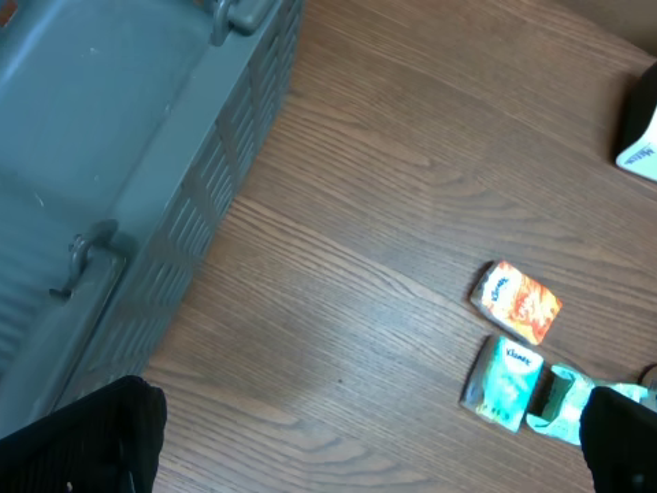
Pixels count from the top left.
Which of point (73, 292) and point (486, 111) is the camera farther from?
point (486, 111)
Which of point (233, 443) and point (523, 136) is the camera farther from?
point (523, 136)
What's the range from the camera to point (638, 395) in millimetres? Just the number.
406
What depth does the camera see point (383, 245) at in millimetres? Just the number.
437
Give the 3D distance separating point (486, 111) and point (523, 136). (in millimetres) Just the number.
49
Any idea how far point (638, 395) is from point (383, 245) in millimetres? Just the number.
291
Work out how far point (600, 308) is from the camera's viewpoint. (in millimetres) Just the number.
441
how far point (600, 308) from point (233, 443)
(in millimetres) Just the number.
387
